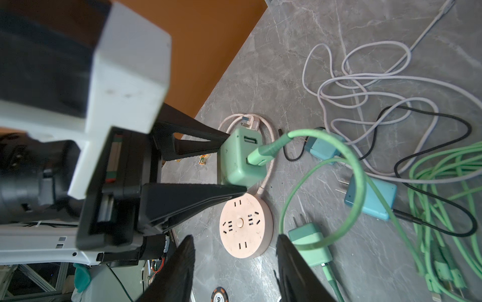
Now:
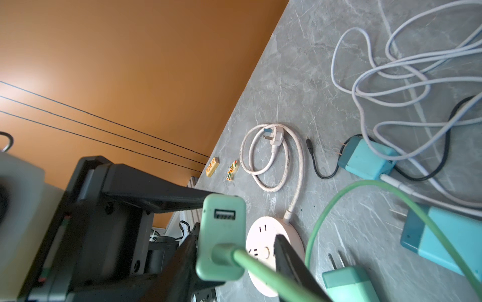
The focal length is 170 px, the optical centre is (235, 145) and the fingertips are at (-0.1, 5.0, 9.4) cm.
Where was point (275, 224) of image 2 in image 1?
[250, 198]
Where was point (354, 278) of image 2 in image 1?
[312, 230]
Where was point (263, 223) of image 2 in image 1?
[238, 198]
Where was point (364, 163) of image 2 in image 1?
[324, 147]
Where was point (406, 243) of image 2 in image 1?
[347, 201]
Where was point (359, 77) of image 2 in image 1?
[323, 84]
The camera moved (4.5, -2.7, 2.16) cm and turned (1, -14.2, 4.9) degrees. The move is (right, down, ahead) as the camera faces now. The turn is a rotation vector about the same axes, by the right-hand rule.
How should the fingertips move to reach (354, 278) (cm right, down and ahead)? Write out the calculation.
Same point in image 1: (312, 230)
Lens distortion: small
Without the rotation = (312, 230) rotated by (-1, 14.2, -4.9) degrees = (381, 239)
Parallax in y = 239 - 278 = -39 px
Pixels from centre = 239 - 145 = 94 px
Depth = (focal length · move down - pixels from centre · move ahead) / parallax = (170 · (-2.7) - 94 · 2.16) / (-39) = (-459 - 203.04) / (-39) = -662.04 / (-39) = 17.0 cm
Right of the camera ≈ 12.0 cm
Down from the camera ≈ 12.4 cm
From the fingertips = (right, down, depth) - fingertips = (12.0, 12.4, 17.0) - (-0.1, 5.0, 9.4) = (12.1, 7.4, 7.6) cm
Is that point where the fingertips would close? no
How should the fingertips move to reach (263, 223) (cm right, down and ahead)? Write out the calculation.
Same point in image 1: (238, 198)
Lens distortion: small
Without the rotation = (238, 198) rotated by (-1, 14.2, -4.9) degrees = (286, 201)
Parallax in x = 286 - 263 = 23 px
Pixels from centre = 286 - 235 = 51 px
Depth = (focal length · move right - pixels from centre · move ahead) / parallax = (170 · 4.5 - 51 · 2.16) / 23 = (765 - 110.16) / 23 = 654.84 / 23 = 28.5 cm
Right of the camera ≈ 4.8 cm
Down from the camera ≈ 12.2 cm
From the fingertips = (right, down, depth) - fingertips = (4.8, 12.2, 28.5) - (-0.1, 5.0, 9.4) = (4.9, 7.2, 19.1) cm
Is that point where the fingertips would close? no
